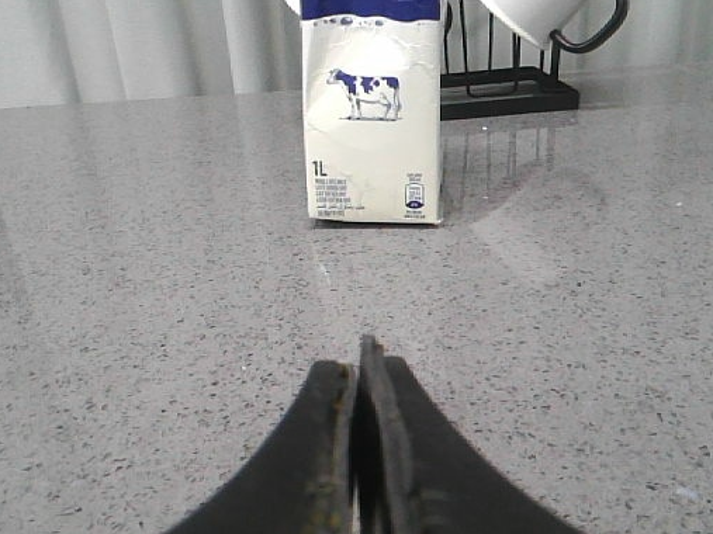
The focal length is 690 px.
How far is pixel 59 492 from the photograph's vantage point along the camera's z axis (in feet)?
0.719

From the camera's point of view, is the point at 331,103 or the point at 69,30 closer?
the point at 331,103

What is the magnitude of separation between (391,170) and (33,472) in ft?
0.729

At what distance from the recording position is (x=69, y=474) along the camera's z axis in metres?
0.226

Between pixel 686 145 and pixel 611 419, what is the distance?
0.322 meters

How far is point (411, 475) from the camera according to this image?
0.079m

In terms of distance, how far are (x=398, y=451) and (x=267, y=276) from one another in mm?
264

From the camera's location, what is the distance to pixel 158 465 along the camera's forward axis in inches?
8.93

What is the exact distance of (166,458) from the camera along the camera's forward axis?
0.229 metres

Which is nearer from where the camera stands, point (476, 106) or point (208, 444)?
point (208, 444)

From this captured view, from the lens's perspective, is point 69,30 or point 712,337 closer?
point 712,337

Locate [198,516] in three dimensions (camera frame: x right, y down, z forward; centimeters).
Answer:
(-1.6, 2.5, 7.1)

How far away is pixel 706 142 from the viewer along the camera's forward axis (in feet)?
1.601

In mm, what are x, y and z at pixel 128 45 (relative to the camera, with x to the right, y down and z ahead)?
(-242, -235, 730)

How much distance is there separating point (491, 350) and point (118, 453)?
14.1 centimetres

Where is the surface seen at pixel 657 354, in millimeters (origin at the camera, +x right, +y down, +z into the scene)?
(113, 33, 263)

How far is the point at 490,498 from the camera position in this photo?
75mm

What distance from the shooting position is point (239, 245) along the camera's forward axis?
38.2 centimetres

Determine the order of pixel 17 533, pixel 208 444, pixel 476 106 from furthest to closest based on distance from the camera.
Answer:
pixel 476 106 > pixel 208 444 > pixel 17 533

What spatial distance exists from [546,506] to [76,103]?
0.700 m

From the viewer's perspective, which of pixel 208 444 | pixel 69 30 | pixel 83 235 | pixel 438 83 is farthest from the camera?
pixel 69 30

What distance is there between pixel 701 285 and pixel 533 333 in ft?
0.283

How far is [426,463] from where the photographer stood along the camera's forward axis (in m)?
0.082
